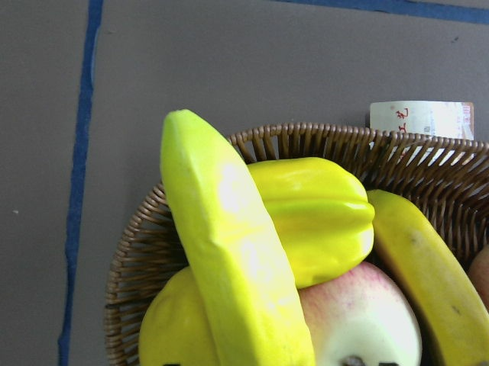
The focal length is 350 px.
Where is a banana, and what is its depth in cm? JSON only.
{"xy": [415, 253], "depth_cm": 18.9}
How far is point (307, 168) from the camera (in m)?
0.191
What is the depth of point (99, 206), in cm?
24.8
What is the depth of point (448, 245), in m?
0.235
